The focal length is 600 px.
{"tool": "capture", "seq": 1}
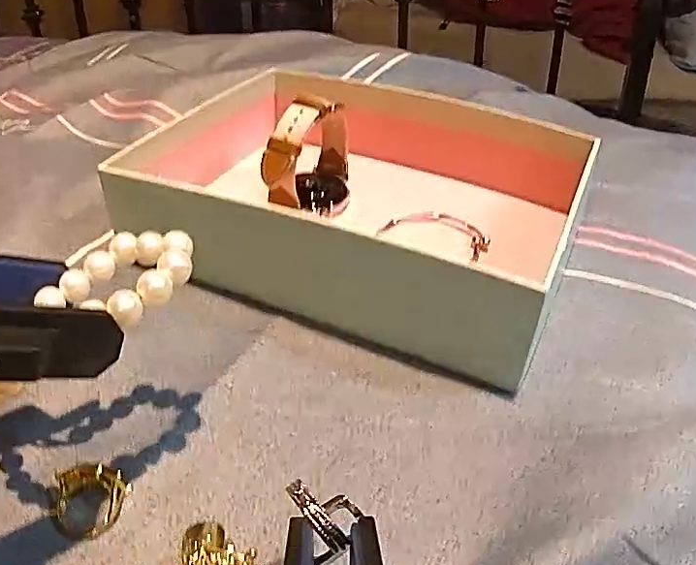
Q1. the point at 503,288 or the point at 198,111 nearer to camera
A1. the point at 503,288

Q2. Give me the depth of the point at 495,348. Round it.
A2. 20 centimetres

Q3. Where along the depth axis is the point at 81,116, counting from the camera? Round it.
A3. 40 centimetres

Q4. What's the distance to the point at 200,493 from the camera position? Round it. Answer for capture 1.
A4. 17 centimetres

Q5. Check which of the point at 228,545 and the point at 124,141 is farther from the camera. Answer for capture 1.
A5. the point at 124,141

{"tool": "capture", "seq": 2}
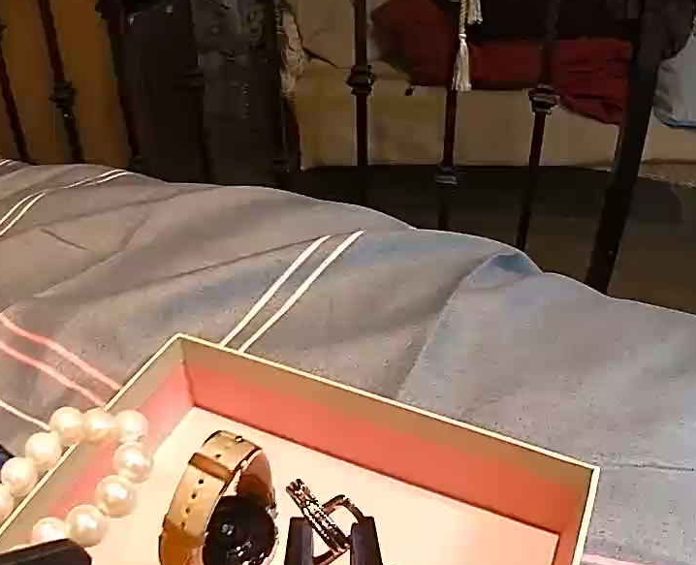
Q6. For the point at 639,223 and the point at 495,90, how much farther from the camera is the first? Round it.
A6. 30 centimetres

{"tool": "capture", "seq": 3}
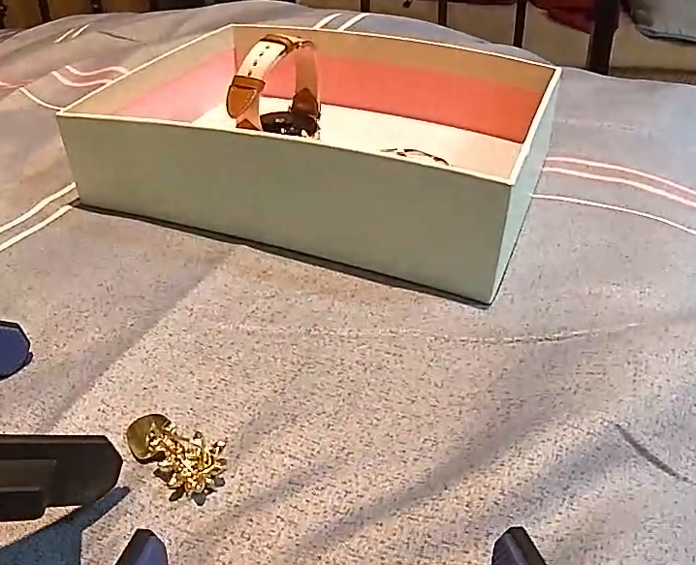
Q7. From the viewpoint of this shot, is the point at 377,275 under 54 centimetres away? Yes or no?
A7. yes

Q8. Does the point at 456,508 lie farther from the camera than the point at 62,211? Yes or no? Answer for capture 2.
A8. no

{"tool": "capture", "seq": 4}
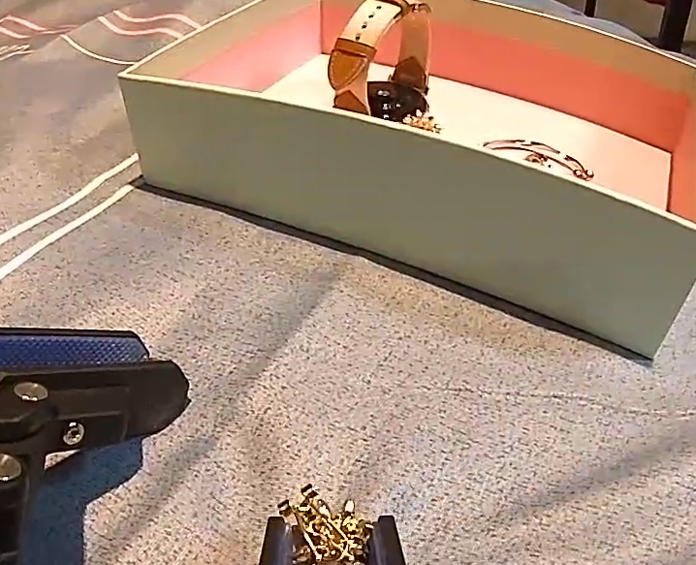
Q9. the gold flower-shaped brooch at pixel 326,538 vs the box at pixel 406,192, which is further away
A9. the box

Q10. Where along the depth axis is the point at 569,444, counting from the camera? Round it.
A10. 14 centimetres

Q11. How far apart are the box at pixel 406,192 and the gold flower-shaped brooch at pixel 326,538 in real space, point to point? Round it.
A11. 10 centimetres

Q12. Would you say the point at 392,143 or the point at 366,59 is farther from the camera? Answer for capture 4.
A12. the point at 366,59

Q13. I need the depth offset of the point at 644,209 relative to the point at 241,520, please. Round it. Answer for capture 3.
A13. 13 centimetres

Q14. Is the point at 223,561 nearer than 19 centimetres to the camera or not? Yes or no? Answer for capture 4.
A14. yes

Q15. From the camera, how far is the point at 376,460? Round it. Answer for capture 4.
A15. 13 centimetres

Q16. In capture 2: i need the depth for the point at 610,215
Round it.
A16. 75 centimetres

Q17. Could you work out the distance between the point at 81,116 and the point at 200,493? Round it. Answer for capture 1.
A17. 34 centimetres

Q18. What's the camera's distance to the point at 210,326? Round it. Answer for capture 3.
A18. 19 centimetres

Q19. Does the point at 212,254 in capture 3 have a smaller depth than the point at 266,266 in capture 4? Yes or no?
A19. no

